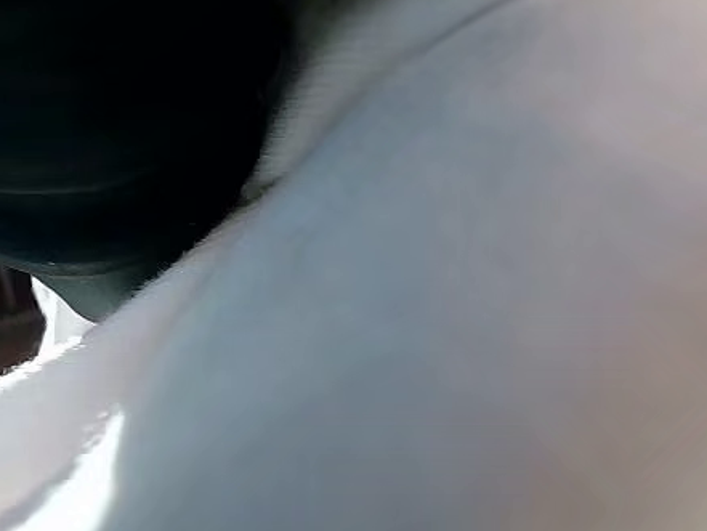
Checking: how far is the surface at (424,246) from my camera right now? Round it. Around 0.05m
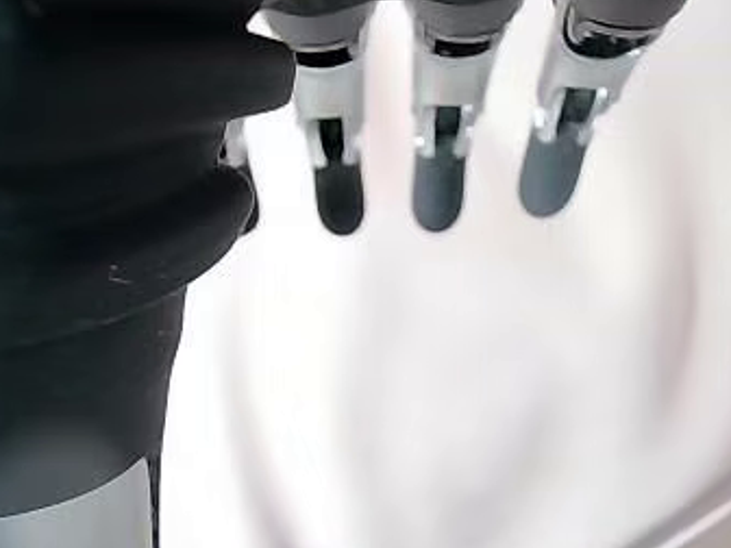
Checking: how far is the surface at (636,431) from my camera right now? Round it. Around 0.30m
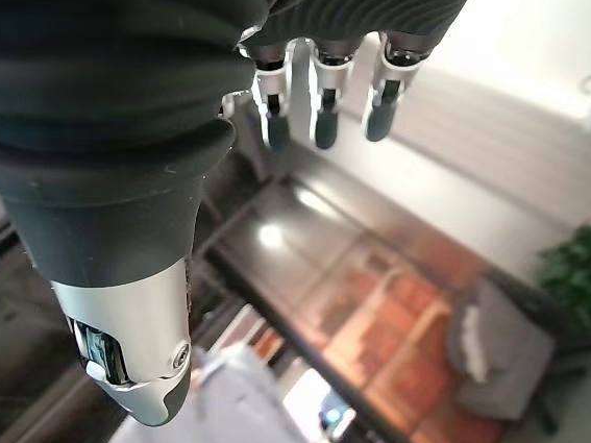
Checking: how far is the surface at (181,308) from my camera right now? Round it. Around 0.08m
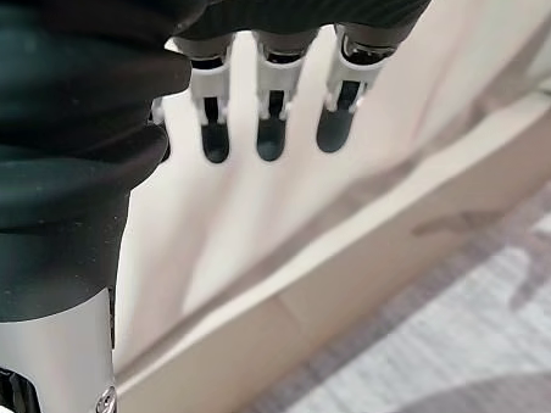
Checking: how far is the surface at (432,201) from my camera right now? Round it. Around 0.47m
